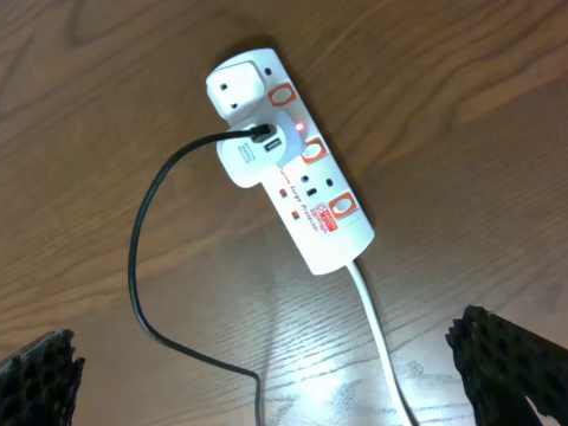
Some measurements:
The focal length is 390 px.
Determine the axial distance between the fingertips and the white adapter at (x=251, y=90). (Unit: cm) 27.0
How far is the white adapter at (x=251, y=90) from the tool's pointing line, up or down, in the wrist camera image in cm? 2.9 up
